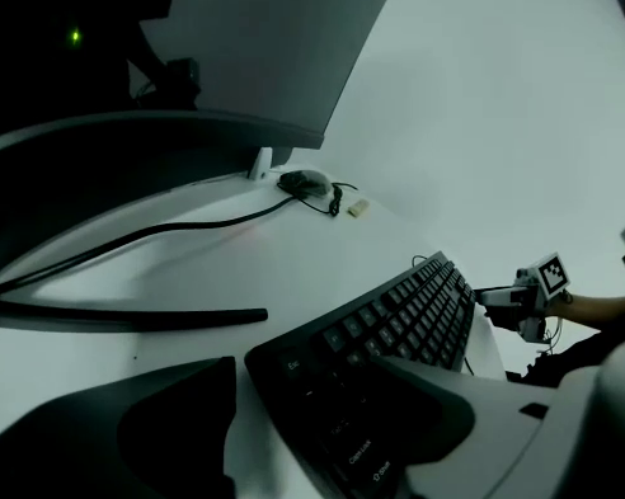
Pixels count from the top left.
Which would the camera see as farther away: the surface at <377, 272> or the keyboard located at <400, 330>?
the surface at <377, 272>
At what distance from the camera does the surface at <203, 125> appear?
about 7.6cm
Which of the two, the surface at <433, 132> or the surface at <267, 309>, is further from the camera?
the surface at <433, 132>
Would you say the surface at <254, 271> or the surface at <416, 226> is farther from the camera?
the surface at <416, 226>
